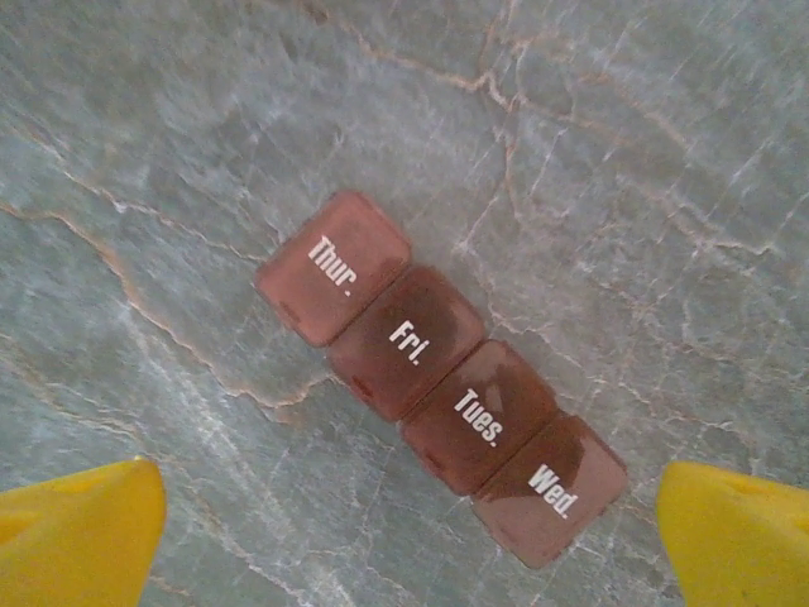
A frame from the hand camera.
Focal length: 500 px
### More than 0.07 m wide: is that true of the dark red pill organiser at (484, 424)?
No

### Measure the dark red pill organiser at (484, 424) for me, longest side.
I make the dark red pill organiser at (484, 424) about 0.114 m.

